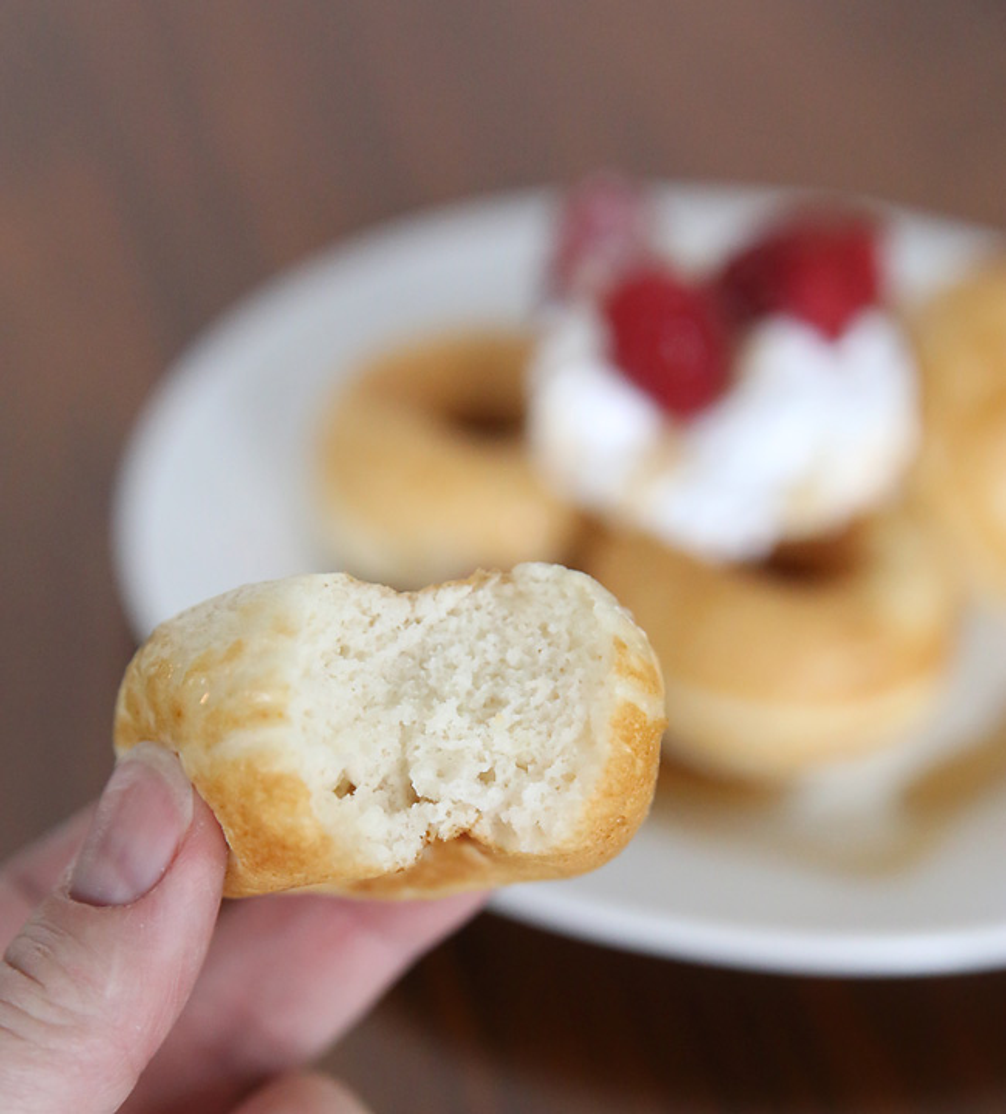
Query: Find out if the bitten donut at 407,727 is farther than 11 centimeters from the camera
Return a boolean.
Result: true
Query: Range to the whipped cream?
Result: 27.1 centimeters
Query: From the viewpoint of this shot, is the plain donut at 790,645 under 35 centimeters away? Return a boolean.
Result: true
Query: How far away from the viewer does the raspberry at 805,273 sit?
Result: 27.4 centimeters
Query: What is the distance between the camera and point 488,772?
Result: 17.5 centimeters
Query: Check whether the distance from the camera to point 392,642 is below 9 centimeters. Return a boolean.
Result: false
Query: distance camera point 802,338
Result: 27.5 centimeters
